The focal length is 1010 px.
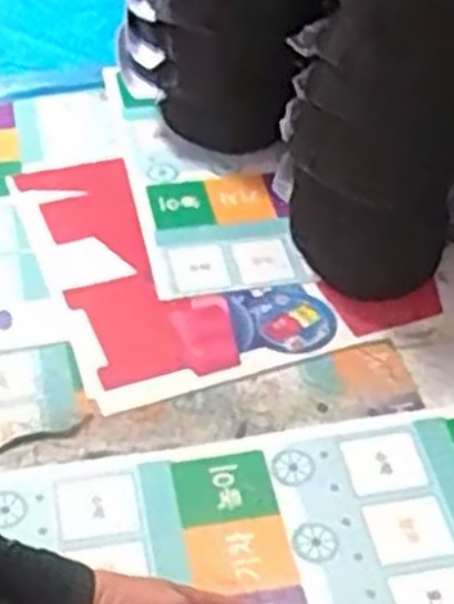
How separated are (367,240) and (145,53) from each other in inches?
14.17

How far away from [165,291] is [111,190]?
182mm

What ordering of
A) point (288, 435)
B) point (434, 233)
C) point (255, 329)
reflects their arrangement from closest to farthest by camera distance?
point (288, 435)
point (255, 329)
point (434, 233)

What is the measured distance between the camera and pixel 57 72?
141.2cm

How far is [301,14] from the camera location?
1008 millimetres

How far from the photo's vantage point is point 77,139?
131.7 centimetres

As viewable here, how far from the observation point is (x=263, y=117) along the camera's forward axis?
1127 mm

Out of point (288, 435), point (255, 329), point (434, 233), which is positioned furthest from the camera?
point (434, 233)

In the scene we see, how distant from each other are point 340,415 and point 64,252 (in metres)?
0.38

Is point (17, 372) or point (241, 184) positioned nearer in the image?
point (17, 372)

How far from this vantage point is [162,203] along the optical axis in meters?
1.20

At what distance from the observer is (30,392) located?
0.99m

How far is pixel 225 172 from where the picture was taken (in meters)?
1.26

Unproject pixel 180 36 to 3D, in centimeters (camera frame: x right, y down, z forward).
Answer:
(-5.4, -30.2, 116.5)

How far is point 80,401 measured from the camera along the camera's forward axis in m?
0.98

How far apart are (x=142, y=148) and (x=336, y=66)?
400 millimetres

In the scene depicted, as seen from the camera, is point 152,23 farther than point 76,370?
Yes

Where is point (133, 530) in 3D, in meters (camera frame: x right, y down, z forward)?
(-0.082, 0.199, 0.862)

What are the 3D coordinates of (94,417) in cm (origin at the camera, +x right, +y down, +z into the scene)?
(-12.8, 11.1, 95.9)

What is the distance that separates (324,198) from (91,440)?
38.0cm

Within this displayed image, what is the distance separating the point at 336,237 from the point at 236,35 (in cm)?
24.3

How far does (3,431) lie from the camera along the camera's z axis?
3.085 ft

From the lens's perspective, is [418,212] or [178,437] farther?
[418,212]
